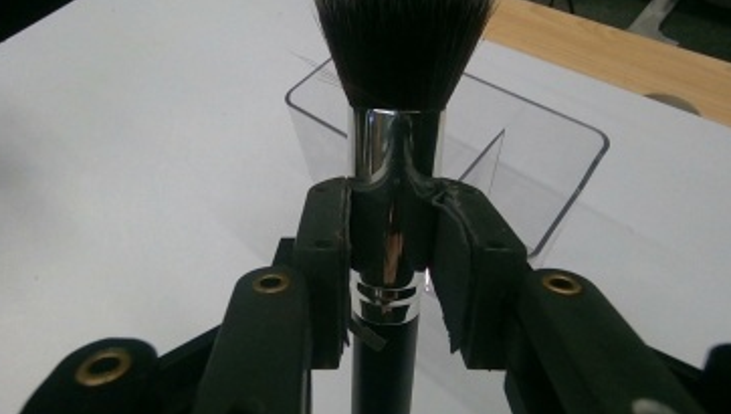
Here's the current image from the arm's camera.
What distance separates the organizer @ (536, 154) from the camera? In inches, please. 8.0in.
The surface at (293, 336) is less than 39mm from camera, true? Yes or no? No.
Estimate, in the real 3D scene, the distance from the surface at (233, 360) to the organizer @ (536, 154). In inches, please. 7.1in.
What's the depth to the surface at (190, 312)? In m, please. 0.256m.
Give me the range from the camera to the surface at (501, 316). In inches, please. 3.1in.
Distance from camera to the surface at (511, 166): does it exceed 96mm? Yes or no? Yes.
